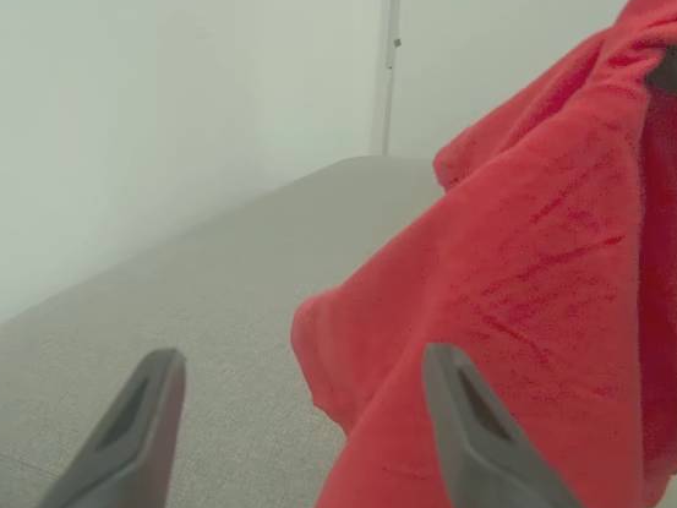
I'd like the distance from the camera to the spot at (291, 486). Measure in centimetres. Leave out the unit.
36.2
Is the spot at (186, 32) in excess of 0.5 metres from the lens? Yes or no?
Yes
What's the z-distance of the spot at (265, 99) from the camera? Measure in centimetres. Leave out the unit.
122.5
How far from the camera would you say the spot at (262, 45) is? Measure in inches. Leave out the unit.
46.4
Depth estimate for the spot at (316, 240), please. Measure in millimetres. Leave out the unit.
765
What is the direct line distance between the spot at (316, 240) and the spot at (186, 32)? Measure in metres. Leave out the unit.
0.436
